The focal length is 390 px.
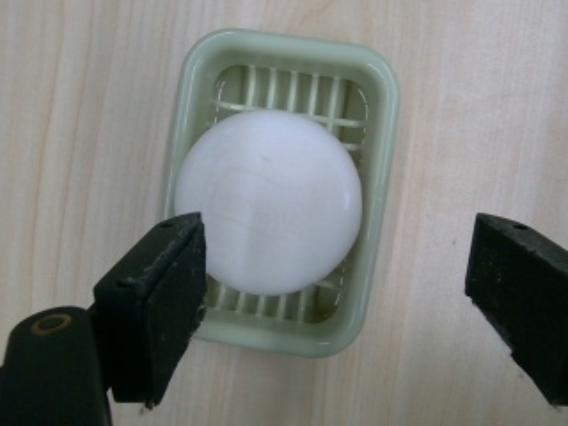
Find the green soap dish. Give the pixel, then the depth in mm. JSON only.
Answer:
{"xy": [375, 160], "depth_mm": 145}

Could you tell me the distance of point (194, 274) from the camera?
8.9cm

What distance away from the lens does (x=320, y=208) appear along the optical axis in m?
0.127

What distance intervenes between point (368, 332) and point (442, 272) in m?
0.045

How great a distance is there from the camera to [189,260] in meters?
0.085

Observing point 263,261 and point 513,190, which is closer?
point 263,261

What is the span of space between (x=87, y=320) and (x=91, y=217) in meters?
0.137

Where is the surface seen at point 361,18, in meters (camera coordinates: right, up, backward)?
(0.036, 0.089, -0.175)

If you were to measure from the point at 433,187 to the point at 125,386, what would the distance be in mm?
149

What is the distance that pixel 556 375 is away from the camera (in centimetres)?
6.8

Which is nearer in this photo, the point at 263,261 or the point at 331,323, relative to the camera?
the point at 263,261

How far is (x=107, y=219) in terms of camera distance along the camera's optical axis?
18.9cm

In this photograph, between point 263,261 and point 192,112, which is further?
point 192,112

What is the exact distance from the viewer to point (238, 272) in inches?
5.14

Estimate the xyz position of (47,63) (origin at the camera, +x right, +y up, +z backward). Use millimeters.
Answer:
(-113, 72, -190)

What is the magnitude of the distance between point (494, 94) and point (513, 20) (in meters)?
0.035

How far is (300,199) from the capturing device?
12.7 cm

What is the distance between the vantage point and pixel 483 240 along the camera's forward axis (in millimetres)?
90
